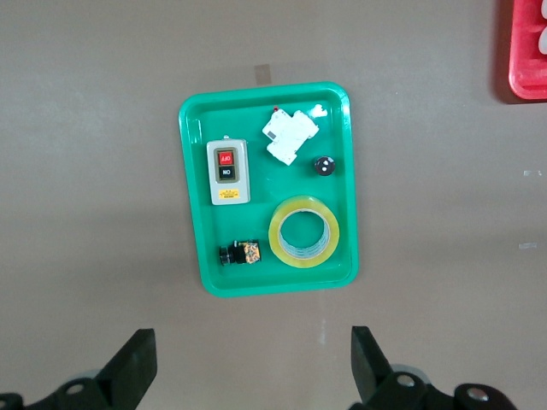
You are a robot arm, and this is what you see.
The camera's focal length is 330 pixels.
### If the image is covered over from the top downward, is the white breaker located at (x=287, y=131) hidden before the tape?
yes

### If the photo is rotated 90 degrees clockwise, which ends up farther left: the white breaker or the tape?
the tape

